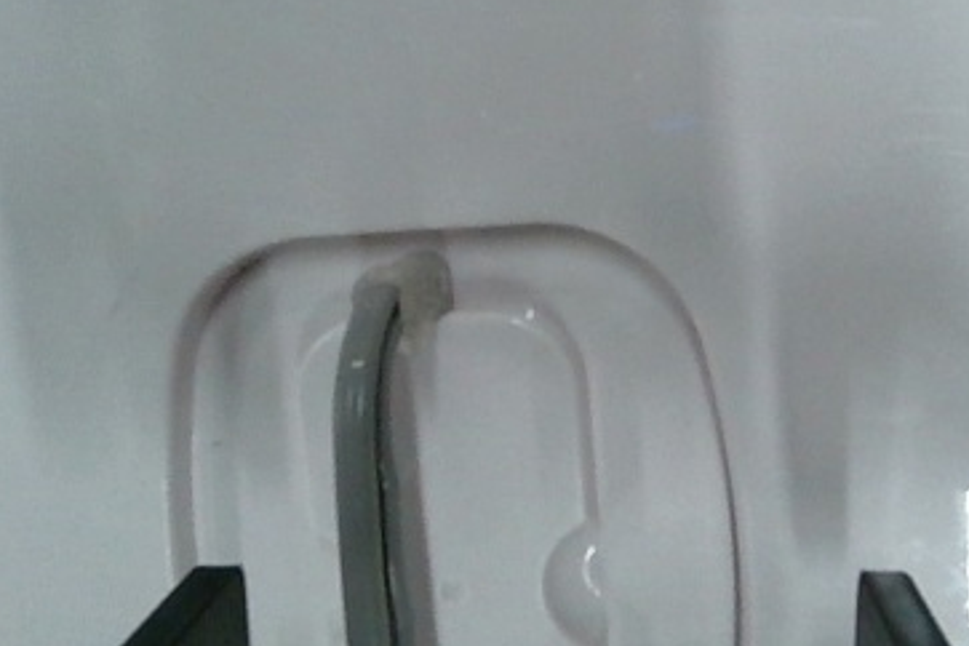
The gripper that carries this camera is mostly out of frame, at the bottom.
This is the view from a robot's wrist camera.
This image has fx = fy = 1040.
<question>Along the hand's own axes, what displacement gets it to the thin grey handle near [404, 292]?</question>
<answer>Left: 1.0 inches; up: 2.0 inches; forward: 0.5 inches.</answer>
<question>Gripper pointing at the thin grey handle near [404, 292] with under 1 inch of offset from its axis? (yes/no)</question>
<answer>No.</answer>
